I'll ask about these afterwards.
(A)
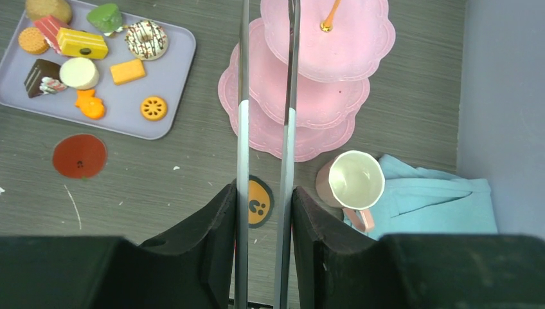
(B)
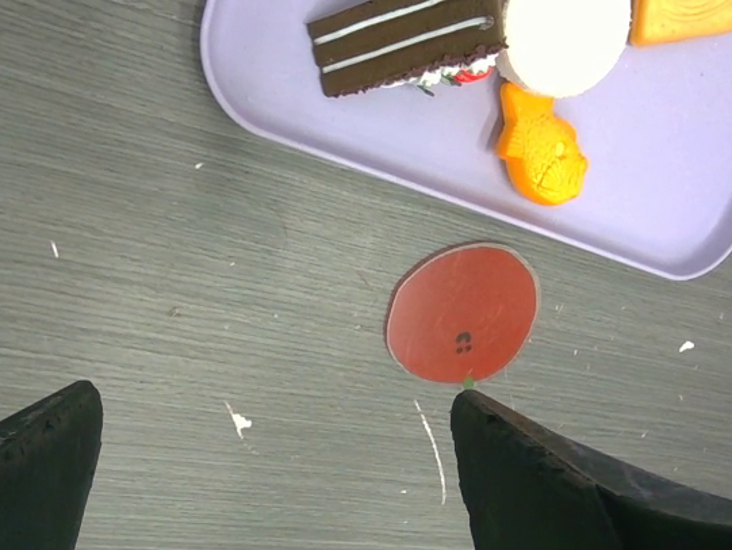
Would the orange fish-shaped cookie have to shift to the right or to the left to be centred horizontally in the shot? left
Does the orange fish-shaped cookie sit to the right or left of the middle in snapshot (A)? left
